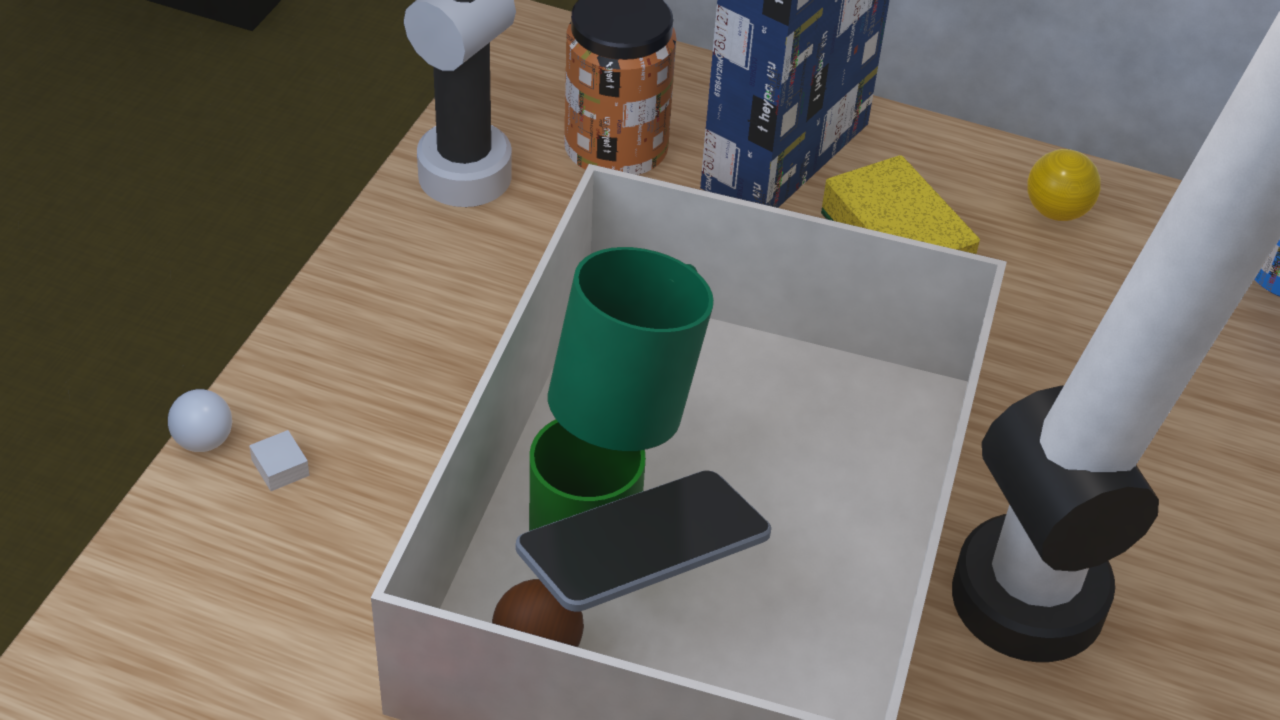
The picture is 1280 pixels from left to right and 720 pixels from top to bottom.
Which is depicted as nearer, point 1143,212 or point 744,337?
point 744,337

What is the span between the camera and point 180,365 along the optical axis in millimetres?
2360

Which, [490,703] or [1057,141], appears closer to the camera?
[490,703]

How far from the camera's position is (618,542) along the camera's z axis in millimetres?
1108

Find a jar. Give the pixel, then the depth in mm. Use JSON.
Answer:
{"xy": [619, 83], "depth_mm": 1407}

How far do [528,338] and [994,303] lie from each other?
312 millimetres

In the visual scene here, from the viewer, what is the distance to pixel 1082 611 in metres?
1.164

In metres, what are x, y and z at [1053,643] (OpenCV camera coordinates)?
(0.260, 0.178, 1.158)

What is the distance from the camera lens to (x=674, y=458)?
127.8 centimetres

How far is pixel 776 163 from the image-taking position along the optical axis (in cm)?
142.0

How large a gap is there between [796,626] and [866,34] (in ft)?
1.663

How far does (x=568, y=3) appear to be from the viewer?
9.637 ft

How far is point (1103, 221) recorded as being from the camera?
4.836 ft

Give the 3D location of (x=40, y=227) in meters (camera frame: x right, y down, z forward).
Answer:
(-0.821, -0.182, 2.525)

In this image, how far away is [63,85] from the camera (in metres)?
2.738

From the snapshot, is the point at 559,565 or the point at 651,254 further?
the point at 651,254

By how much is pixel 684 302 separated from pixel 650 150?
1.047 feet

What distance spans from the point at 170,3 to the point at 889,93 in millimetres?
1475

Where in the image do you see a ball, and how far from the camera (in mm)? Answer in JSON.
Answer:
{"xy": [1063, 185], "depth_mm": 1431}
